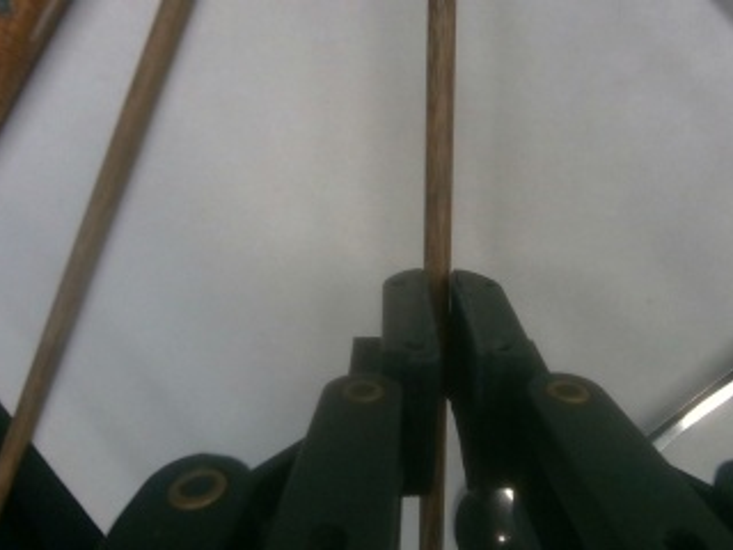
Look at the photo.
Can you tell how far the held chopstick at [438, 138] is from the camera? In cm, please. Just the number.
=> 11.1
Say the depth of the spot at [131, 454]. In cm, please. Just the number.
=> 14.0
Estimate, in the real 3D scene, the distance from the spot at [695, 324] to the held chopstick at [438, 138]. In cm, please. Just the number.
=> 8.6
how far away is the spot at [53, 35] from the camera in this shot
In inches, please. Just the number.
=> 5.6
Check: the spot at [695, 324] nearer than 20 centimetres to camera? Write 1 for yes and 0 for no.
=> 1
